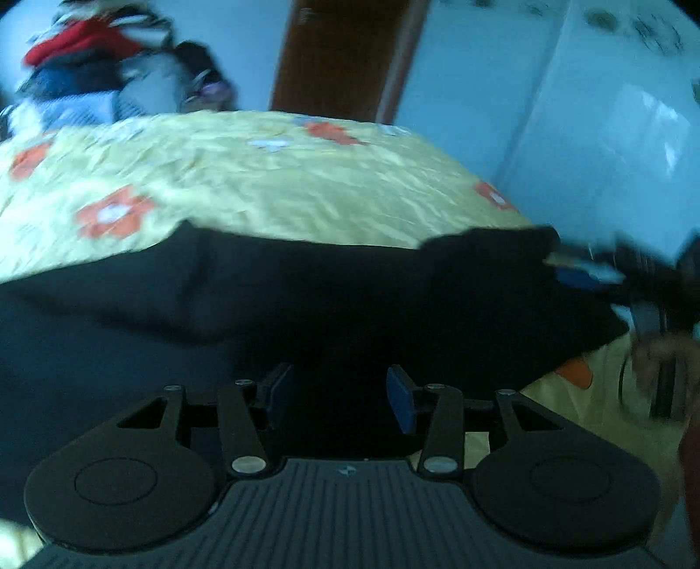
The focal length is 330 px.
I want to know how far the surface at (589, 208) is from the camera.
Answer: Around 65.7 centimeters
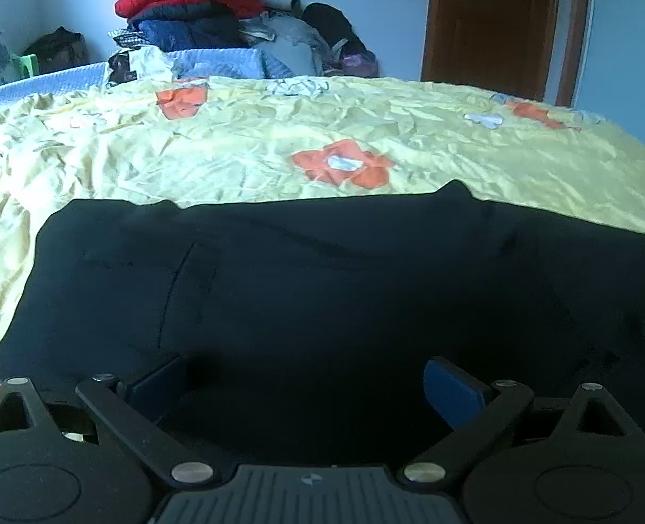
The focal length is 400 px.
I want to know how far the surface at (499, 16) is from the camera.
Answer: Around 201.4 centimeters
